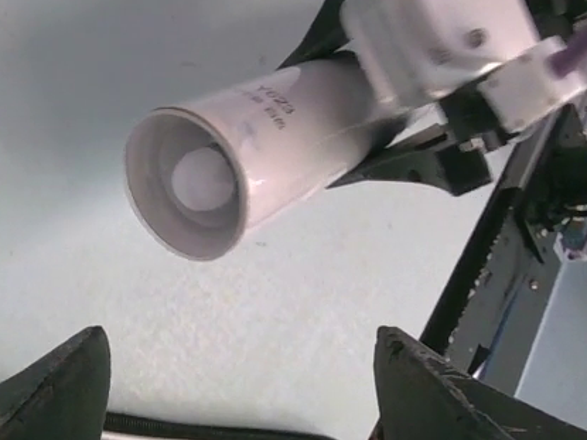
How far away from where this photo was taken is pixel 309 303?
40.2cm

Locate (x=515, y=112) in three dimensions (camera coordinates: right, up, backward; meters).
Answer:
(0.069, 0.033, -0.198)

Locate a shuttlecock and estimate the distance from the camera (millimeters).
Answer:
(201, 180), 247 millimeters

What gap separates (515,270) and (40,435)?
0.576 m

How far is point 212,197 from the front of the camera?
247 millimetres

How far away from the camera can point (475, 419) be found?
0.088m

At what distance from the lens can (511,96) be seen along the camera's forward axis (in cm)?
19.5

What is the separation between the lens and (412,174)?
0.959ft

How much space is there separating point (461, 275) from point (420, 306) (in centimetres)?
7.4

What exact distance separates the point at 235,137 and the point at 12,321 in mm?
133

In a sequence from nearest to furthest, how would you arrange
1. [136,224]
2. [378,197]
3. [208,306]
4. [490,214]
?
[136,224] < [208,306] < [378,197] < [490,214]

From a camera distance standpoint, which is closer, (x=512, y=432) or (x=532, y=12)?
(x=512, y=432)

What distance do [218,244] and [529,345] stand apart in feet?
1.559

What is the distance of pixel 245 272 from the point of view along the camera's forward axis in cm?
36.4

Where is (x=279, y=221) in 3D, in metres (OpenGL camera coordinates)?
(-0.010, -0.001, -0.388)

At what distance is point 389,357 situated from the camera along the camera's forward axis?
0.131m

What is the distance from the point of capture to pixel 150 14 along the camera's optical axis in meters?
0.332

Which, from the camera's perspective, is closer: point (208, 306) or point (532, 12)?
point (532, 12)
